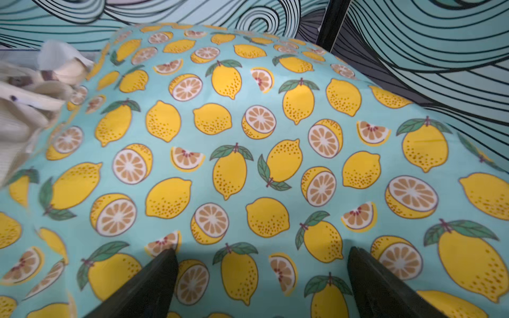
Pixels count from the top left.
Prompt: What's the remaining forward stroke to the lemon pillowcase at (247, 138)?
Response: ~42 millimeters

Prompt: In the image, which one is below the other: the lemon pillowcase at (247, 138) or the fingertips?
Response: the fingertips

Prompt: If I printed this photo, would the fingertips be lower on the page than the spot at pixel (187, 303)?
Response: no

